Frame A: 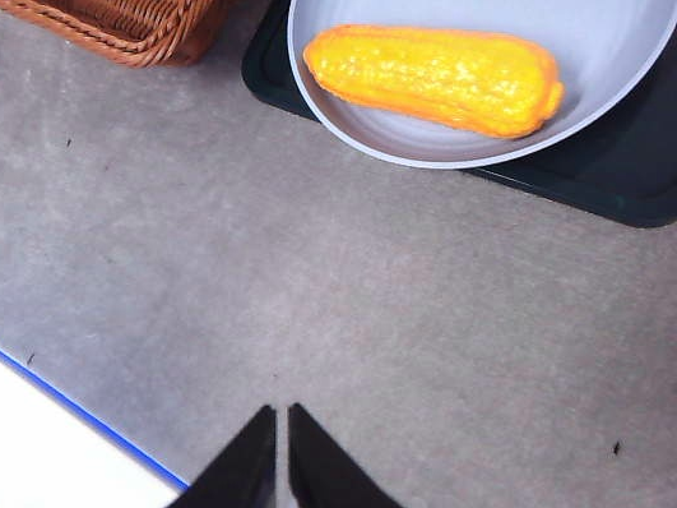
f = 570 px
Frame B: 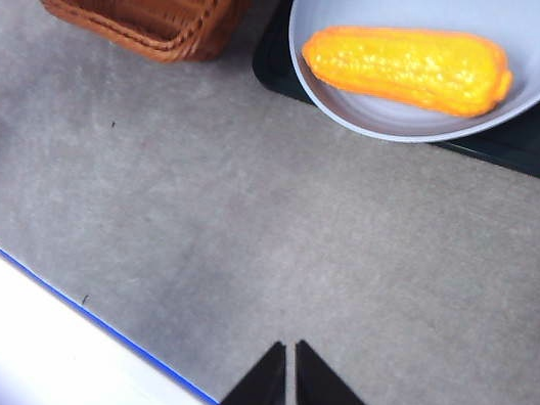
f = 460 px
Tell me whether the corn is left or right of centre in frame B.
Right.

